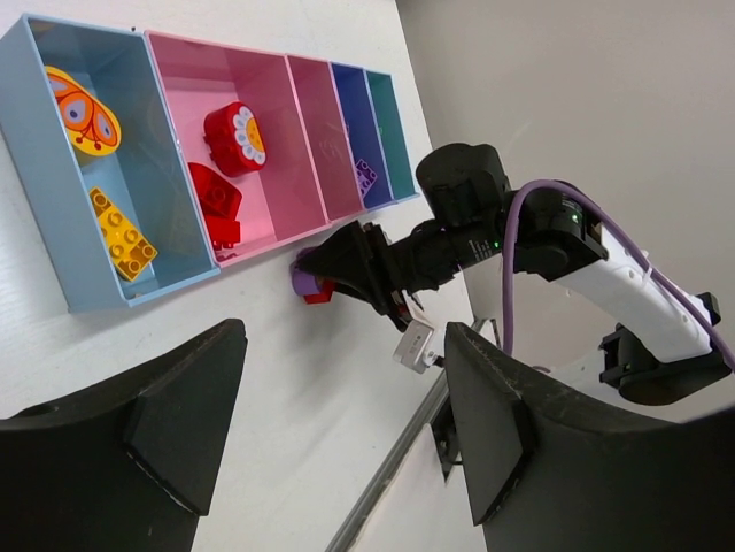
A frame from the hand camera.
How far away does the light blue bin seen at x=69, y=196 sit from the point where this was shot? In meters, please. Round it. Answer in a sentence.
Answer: The light blue bin seen at x=69, y=196 is at a depth of 0.27 meters.
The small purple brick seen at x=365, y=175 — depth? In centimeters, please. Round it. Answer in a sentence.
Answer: The small purple brick seen at x=365, y=175 appears at a camera distance of 56 centimeters.
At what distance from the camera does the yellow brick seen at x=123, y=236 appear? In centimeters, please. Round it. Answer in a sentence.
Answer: In this image, the depth of the yellow brick seen at x=123, y=236 is roughly 32 centimeters.
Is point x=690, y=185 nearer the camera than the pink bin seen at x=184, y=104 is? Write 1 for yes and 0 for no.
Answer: 0
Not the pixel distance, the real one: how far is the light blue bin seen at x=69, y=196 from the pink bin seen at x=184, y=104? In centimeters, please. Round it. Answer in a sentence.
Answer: The pink bin seen at x=184, y=104 lies at a distance from the light blue bin seen at x=69, y=196 of about 17 centimeters.
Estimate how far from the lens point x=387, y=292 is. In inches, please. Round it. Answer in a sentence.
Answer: In this image, the depth of point x=387, y=292 is roughly 17 inches.
